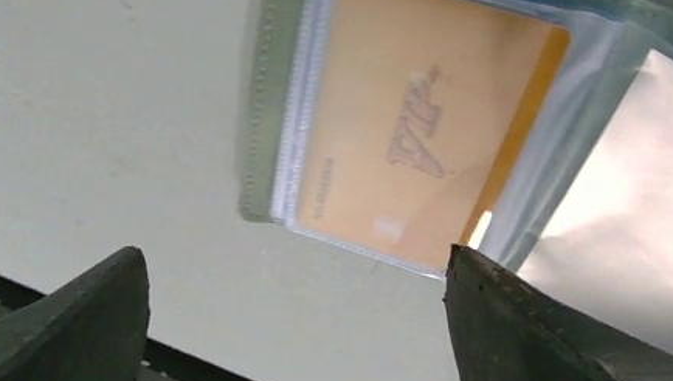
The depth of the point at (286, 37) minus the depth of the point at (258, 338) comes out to -9.2 cm.
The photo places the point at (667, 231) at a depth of 16.8 cm.
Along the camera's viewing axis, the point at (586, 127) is 16.5 cm out.
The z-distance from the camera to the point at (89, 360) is 10.7 cm.
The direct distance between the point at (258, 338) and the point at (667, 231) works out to 16.2 cm.
